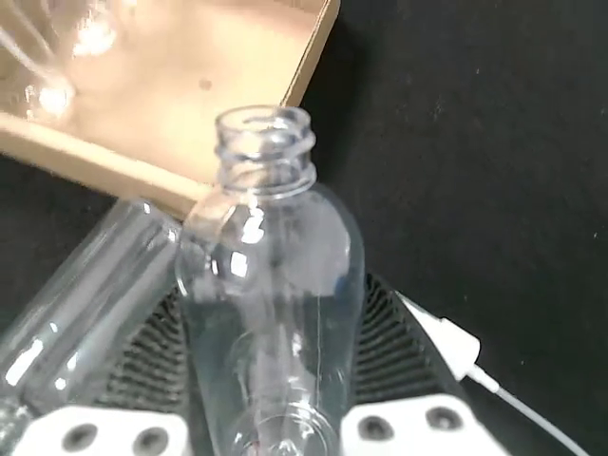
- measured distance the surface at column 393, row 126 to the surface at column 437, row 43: 5.8 centimeters
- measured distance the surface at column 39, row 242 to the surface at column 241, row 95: 12.3 centimeters
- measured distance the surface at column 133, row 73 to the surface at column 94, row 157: 8.4 centimeters
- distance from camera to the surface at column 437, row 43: 24.0 centimeters
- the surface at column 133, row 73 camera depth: 23.1 centimeters
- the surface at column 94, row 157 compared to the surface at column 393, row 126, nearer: The surface at column 94, row 157
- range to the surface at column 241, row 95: 22.8 centimeters
